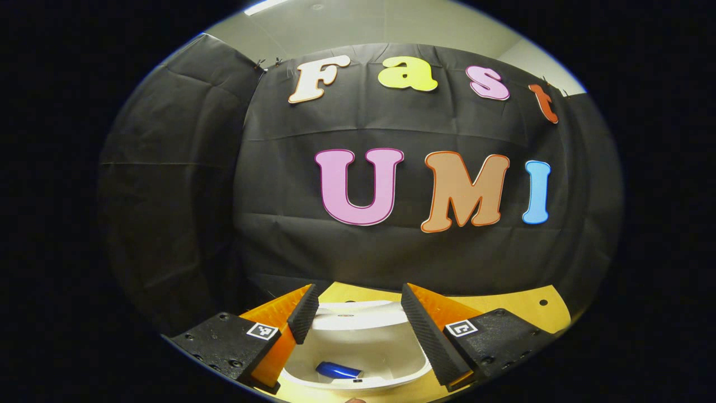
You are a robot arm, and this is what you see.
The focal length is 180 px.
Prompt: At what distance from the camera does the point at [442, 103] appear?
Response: ~42.1 centimetres

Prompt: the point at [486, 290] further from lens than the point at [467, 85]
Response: yes

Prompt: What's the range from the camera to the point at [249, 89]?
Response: ~54.3 centimetres

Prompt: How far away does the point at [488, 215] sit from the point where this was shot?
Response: ~41.8 centimetres

